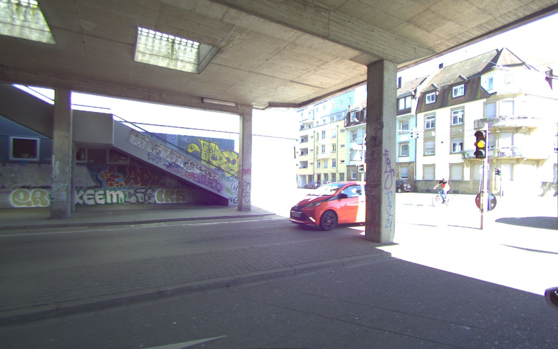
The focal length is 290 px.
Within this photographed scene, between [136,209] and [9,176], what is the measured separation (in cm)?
539

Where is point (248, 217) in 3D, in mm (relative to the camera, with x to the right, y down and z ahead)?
(-1321, 1586, 11643)

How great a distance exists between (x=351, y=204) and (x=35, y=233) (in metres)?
8.82

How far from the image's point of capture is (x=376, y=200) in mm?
6449

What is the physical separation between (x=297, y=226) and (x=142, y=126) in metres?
10.3

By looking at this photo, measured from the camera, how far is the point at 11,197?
12154mm

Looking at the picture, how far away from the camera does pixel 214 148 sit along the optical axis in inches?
651

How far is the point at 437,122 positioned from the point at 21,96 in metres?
41.7

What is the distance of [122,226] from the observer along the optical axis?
9.09 meters

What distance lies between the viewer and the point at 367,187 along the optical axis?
6679 mm

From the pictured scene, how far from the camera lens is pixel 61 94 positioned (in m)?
10.1

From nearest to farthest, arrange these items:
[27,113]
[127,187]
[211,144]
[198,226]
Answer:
1. [198,226]
2. [27,113]
3. [127,187]
4. [211,144]

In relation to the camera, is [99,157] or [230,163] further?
[230,163]

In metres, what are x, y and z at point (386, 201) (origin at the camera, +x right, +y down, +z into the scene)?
(2.40, 0.54, 6.54)

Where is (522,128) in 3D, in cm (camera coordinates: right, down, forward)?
(2728, -517, 3236)

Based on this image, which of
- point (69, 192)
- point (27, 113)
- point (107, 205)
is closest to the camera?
point (27, 113)

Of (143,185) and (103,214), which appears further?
(143,185)

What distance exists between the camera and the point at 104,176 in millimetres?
13807

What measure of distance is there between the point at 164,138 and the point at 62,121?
5255 mm

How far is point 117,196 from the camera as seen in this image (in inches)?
555

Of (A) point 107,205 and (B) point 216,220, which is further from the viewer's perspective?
(A) point 107,205

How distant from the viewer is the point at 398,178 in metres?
44.0

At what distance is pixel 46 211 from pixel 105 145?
11.2ft
